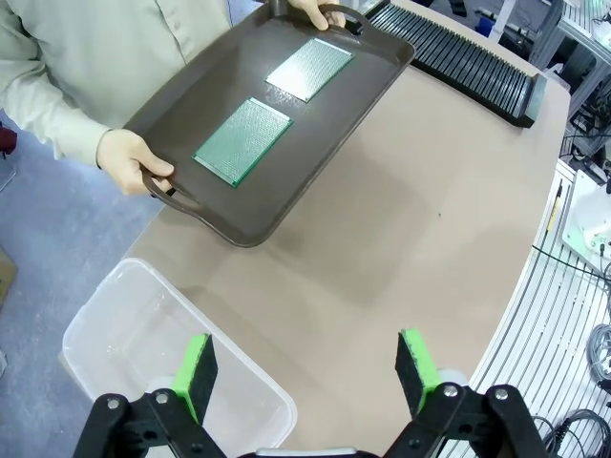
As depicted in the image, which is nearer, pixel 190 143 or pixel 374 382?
pixel 190 143

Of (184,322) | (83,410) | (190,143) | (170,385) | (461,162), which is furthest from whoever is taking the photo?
(83,410)

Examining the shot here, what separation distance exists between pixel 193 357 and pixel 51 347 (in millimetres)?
1753

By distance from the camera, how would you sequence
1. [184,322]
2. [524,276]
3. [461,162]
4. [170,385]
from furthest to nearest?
[524,276] > [461,162] > [184,322] > [170,385]

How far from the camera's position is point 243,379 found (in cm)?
48.0

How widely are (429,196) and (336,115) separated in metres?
0.241

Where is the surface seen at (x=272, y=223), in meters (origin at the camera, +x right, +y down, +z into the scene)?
(-0.037, -0.012, 0.392)

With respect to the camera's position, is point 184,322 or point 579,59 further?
point 579,59

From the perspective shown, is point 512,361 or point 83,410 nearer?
point 512,361

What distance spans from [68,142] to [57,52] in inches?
6.32

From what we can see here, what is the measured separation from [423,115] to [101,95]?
1.958 feet

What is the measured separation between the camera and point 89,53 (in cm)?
41.1

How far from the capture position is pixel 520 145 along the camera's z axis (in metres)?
0.610

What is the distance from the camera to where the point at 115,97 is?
1.630ft

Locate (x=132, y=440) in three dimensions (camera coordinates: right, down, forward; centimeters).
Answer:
(-5.1, 6.0, 8.0)

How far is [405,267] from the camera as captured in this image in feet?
1.755

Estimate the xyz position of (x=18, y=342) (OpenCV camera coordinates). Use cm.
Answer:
(-149.3, 56.3, 129.0)

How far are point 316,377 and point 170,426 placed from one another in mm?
440

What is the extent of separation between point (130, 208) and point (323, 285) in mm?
1333

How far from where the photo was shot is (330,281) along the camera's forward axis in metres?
0.530

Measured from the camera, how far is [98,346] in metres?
0.474

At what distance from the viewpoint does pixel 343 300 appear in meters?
0.520

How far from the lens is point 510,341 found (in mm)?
618
